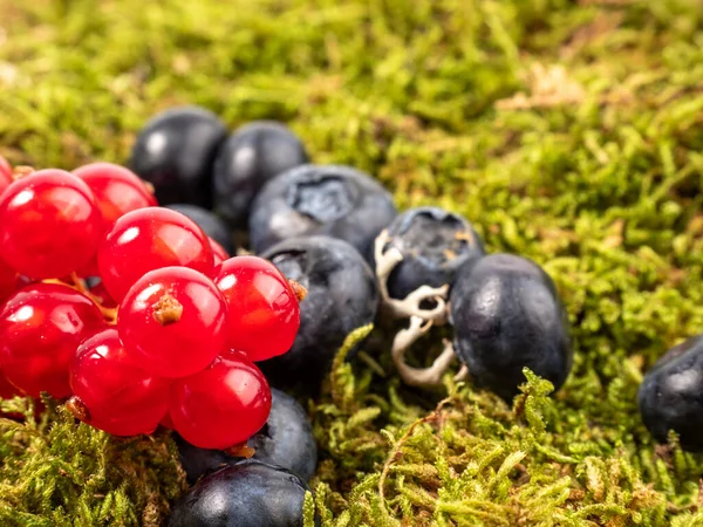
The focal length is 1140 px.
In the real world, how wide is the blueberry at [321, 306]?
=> about 0.6 inches
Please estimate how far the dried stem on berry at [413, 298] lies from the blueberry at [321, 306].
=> about 0.4 inches
